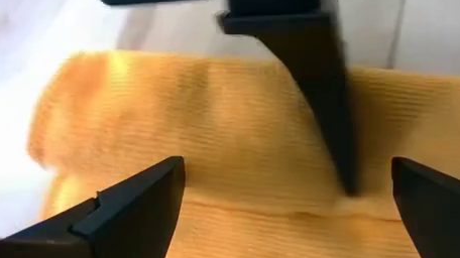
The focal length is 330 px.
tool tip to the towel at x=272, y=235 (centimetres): 2.9
